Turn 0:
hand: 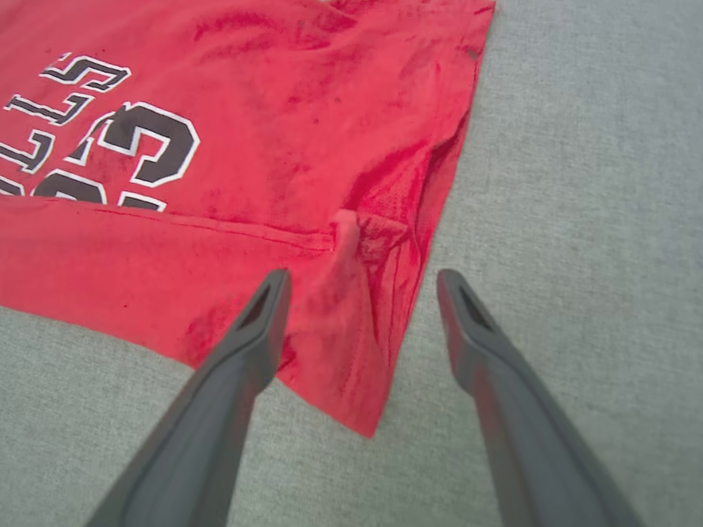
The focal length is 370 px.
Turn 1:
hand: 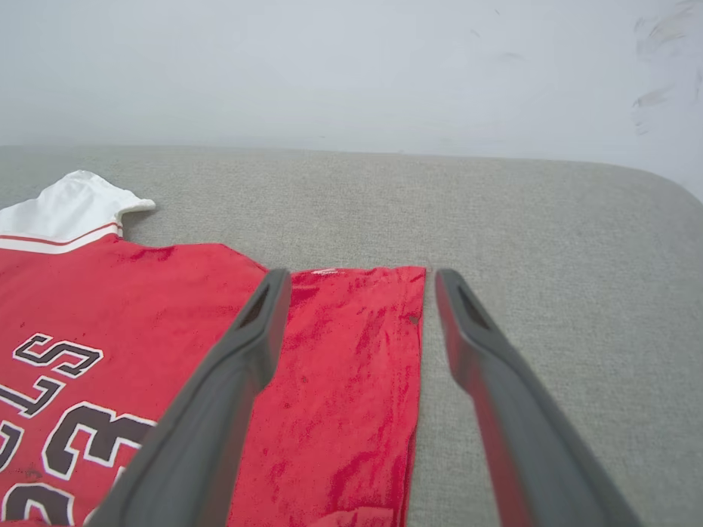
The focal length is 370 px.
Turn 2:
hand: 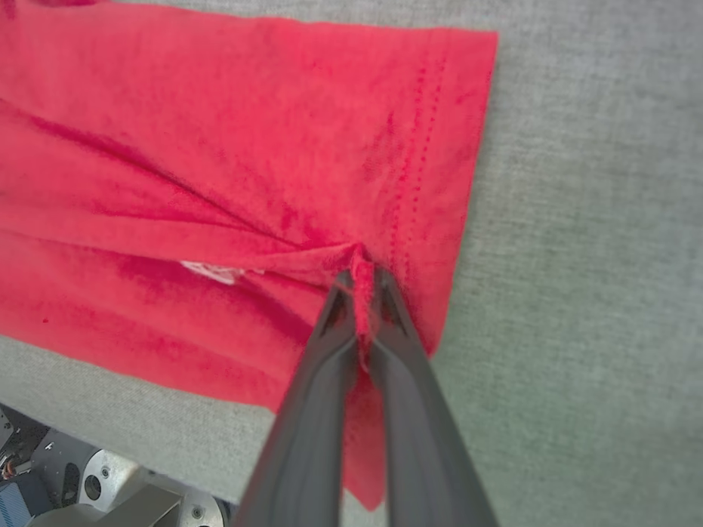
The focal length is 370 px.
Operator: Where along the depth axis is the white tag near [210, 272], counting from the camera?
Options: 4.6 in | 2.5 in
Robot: 4.6 in
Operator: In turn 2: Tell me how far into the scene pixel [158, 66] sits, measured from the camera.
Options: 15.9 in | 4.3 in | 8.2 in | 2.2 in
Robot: 4.3 in
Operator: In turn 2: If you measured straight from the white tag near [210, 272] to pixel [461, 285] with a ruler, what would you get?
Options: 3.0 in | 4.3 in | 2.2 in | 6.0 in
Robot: 3.0 in
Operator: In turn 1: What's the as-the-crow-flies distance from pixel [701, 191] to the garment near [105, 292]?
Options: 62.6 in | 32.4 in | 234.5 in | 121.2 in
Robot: 32.4 in
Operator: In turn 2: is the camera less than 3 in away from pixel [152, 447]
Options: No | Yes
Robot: No
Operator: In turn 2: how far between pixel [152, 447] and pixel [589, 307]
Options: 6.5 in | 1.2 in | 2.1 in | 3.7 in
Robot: 6.5 in
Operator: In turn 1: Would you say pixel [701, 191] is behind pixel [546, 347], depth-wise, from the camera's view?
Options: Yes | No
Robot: Yes
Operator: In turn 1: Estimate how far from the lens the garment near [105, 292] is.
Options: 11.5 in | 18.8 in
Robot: 11.5 in
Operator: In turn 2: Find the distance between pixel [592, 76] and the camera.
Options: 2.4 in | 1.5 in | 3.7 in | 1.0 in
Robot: 3.7 in
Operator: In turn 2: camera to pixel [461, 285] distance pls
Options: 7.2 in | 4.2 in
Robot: 4.2 in
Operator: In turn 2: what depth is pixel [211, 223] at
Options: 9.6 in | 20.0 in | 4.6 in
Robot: 4.6 in
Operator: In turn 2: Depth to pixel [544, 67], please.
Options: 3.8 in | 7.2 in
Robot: 3.8 in
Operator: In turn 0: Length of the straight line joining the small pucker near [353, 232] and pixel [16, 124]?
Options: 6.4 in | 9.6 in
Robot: 9.6 in
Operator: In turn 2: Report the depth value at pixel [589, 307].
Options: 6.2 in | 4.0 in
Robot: 4.0 in
